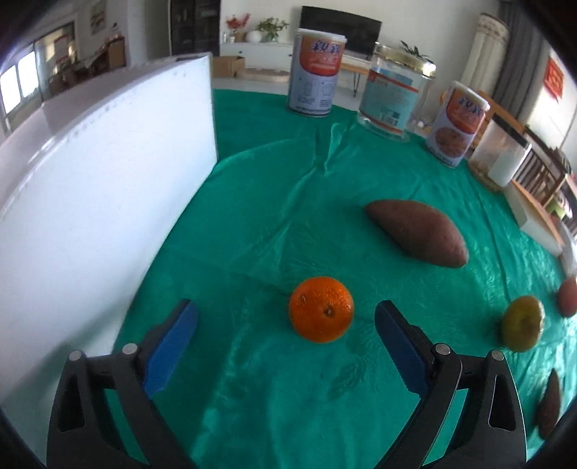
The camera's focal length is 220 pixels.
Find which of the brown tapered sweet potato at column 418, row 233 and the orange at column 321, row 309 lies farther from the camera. The brown tapered sweet potato
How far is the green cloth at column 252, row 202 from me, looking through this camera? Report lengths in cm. Around 15.7 cm
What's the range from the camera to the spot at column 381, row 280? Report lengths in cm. Around 13.1 cm
